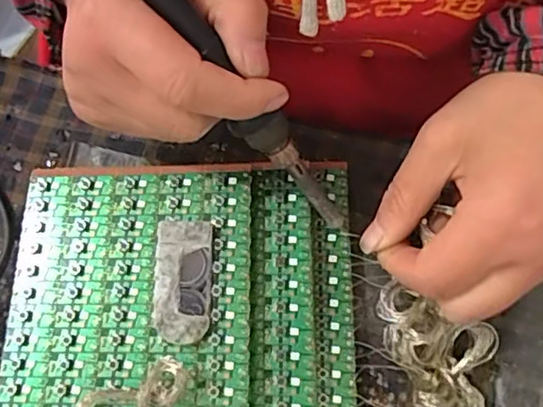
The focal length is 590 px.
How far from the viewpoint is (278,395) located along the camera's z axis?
0.853 feet

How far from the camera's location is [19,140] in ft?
1.022

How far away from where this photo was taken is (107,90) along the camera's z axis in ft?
0.754

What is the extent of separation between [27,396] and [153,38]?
0.161m

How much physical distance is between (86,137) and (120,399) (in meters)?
0.134

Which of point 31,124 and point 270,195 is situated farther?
point 31,124

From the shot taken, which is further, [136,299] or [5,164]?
[5,164]

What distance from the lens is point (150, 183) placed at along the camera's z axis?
0.917ft

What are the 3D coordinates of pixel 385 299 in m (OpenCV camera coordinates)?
(0.050, 0.041, 0.272)

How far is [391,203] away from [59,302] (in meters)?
0.153

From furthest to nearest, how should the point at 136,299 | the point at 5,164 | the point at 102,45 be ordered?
the point at 5,164 > the point at 136,299 > the point at 102,45

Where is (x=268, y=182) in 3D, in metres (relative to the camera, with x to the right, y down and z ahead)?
(-0.002, -0.011, 0.286)

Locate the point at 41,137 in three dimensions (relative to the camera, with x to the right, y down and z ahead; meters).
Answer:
(-0.124, -0.036, 0.312)

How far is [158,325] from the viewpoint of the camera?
0.251m

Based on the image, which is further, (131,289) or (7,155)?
(7,155)

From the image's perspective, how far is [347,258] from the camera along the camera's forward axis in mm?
285

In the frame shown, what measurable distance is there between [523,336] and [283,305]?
0.111 meters

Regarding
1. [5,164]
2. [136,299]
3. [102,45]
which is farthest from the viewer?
[5,164]

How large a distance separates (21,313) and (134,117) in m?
0.103

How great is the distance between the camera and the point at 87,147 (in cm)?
31.0

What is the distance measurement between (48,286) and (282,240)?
0.107 meters

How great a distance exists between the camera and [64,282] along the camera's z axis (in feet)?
0.881

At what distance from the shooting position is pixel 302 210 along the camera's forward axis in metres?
0.280
